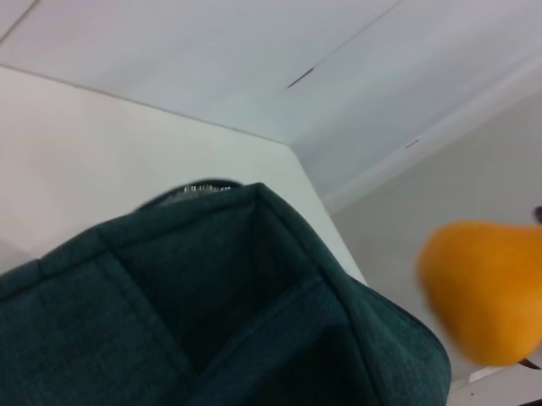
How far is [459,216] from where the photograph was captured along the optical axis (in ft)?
4.742

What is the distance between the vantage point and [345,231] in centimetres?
157.9

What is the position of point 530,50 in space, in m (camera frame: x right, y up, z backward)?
(0.511, 0.300, -1.005)

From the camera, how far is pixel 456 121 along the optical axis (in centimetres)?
125.8

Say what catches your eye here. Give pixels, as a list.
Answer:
- pear [487,292]

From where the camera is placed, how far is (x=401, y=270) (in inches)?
59.48

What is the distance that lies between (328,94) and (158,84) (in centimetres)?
30.4

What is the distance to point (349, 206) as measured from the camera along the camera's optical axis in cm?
156.9

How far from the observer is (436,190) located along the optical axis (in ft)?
4.809

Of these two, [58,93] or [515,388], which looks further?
[515,388]

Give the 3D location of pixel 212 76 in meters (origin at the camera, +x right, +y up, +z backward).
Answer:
(-0.059, 0.144, -0.576)

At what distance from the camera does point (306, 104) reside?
30.37 inches

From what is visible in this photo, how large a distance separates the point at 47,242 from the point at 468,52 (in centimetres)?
74.8

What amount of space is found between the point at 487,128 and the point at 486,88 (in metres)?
0.327

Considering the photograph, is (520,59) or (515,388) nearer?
(520,59)

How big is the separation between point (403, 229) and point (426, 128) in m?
0.402

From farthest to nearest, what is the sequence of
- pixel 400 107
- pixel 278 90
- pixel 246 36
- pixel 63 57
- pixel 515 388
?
pixel 515 388 → pixel 400 107 → pixel 278 90 → pixel 246 36 → pixel 63 57

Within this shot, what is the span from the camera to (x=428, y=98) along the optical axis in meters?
1.002
